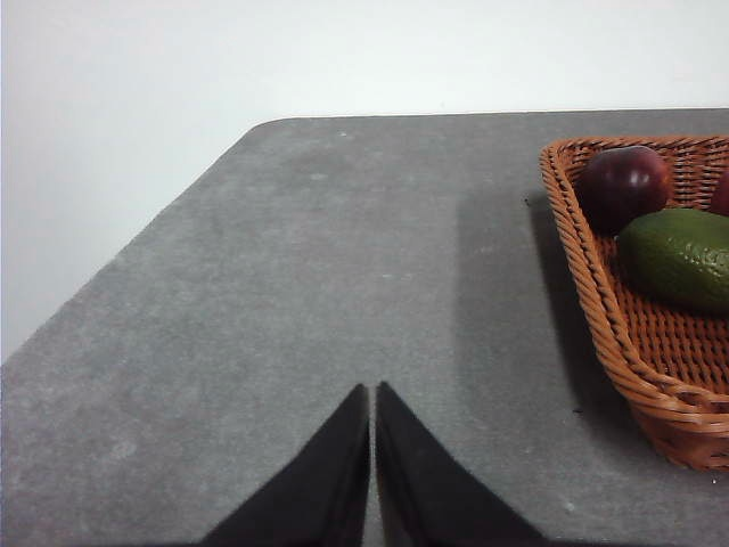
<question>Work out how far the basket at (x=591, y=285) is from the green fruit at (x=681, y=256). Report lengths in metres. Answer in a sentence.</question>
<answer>The straight-line distance between the basket at (x=591, y=285) and the green fruit at (x=681, y=256) is 0.073 metres.</answer>
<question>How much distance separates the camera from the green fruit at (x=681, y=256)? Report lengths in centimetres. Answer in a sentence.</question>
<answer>From the lens, the green fruit at (x=681, y=256) is about 28.2 centimetres away.</answer>
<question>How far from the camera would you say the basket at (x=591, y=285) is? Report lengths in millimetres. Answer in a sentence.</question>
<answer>In camera coordinates, the basket at (x=591, y=285) has a depth of 248 millimetres.</answer>
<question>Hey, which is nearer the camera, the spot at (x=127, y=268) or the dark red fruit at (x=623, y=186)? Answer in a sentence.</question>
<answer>Comparing how far the spot at (x=127, y=268) and the dark red fruit at (x=623, y=186) are from the camera, the nearer is the dark red fruit at (x=623, y=186).</answer>
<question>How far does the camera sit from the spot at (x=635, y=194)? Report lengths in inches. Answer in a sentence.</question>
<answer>Along the camera's viewing axis, the spot at (x=635, y=194) is 13.9 inches out.</answer>
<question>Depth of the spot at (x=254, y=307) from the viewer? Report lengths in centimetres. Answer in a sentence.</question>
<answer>Measured from the camera, the spot at (x=254, y=307) is 35.6 centimetres away.</answer>
